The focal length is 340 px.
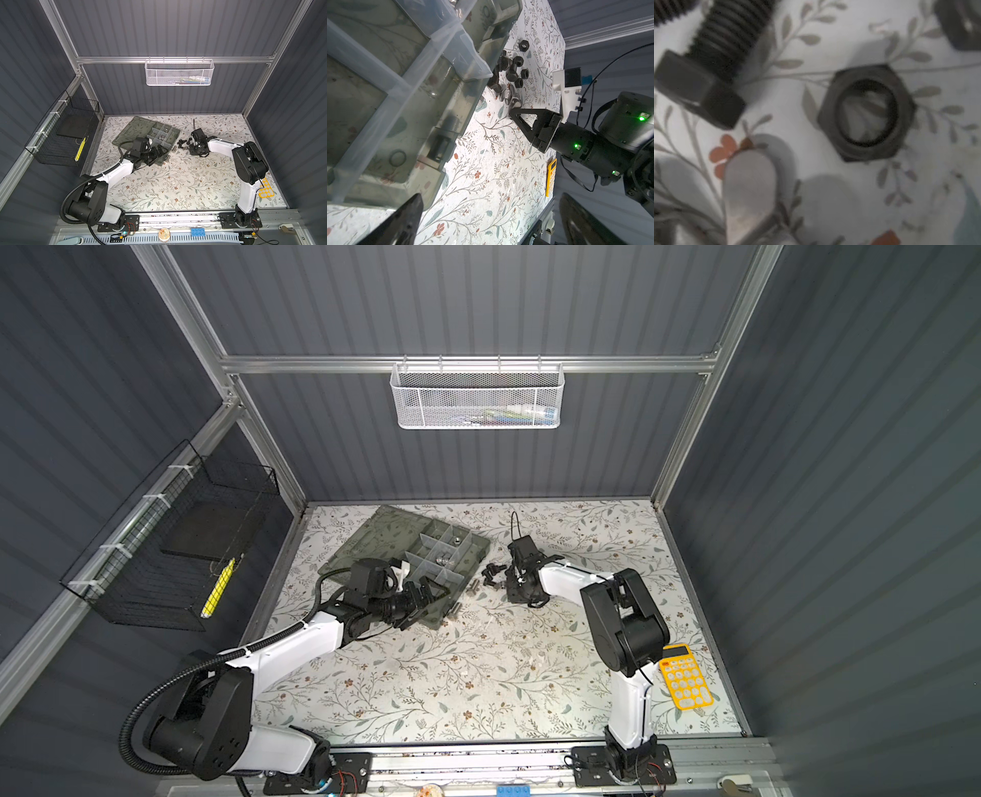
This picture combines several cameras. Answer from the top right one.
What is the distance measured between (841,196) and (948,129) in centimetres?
3.2

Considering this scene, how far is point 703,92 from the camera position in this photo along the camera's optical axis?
0.237 feet

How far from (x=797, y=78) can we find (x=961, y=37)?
0.040 metres

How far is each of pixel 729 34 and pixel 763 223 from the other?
0.149 ft

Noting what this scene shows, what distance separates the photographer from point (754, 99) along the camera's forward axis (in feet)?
0.306

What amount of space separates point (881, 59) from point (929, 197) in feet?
0.119

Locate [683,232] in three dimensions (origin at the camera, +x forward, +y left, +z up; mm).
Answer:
(86, 37, -28)

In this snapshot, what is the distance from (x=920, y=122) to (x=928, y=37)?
0.020 meters

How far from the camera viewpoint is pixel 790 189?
92 mm

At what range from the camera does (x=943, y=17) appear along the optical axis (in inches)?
3.47

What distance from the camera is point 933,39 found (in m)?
0.092

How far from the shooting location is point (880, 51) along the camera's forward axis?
9.2 cm

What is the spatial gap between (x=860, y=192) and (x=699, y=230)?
0.151 feet

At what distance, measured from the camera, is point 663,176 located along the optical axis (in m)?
0.094

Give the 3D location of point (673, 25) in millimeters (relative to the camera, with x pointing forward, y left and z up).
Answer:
(96, 41, 25)

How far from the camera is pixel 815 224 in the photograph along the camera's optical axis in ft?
0.298

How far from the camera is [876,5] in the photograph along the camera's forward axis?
0.093 meters

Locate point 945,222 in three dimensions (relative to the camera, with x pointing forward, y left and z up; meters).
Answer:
(0.089, -0.033, -0.025)
